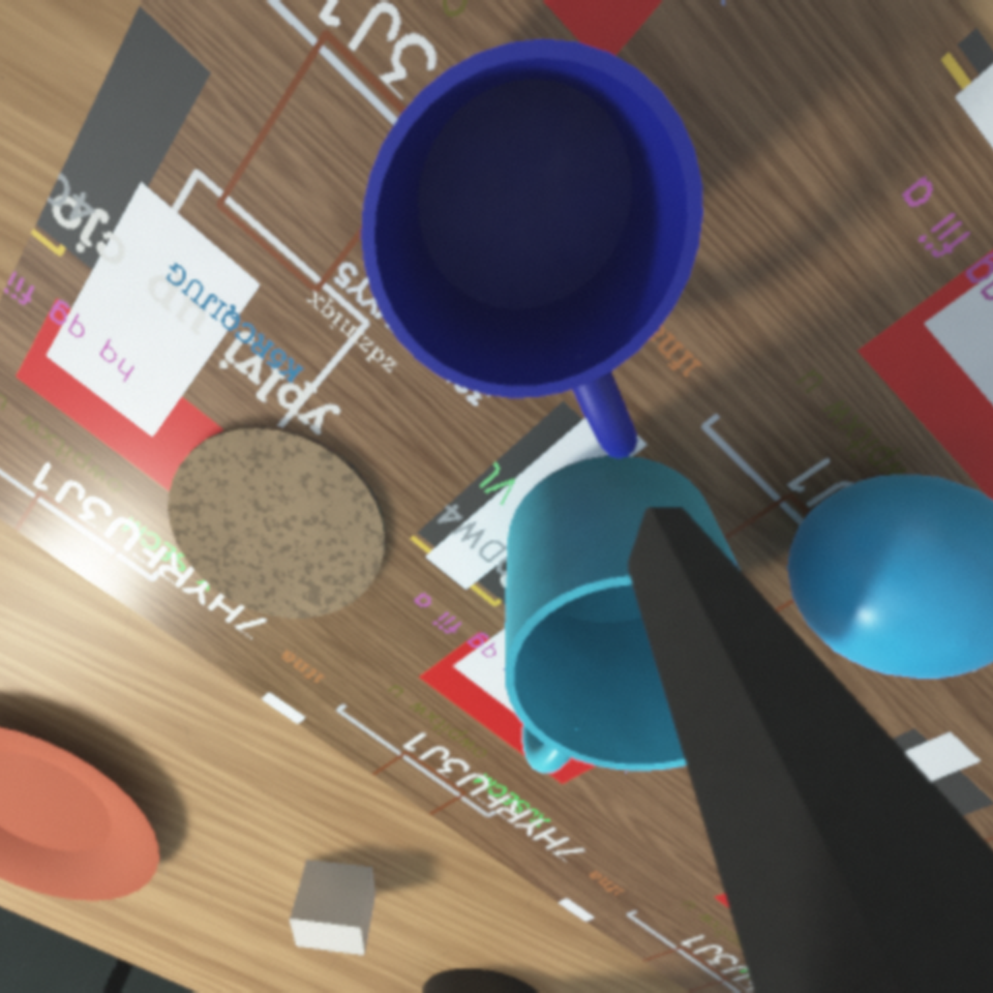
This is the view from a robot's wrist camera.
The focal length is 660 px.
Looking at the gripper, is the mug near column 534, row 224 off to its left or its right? right
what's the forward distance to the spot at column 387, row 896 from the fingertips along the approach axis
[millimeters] 83
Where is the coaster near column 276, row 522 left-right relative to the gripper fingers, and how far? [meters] left 0.041
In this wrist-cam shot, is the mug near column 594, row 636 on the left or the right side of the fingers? right
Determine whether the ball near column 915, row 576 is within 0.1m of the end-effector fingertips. No
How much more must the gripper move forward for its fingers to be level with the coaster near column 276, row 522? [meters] 0.140
